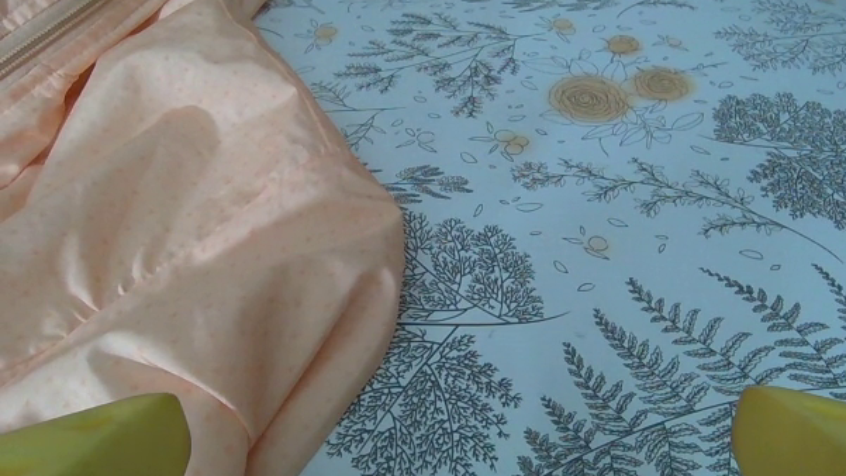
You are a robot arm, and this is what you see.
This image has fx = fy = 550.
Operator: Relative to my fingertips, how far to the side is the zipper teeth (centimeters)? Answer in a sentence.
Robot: To line the gripper up with the zipper teeth, it needs to move 18.3 cm left.
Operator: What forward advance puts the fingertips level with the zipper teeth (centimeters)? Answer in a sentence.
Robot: Only counting the approach direction, the zipper teeth is forward of the fingertip plane by 16.9 cm.
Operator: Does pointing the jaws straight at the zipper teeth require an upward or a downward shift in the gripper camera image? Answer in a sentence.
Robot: To line up on the zipper teeth, the camera view shows the gripper should go up.
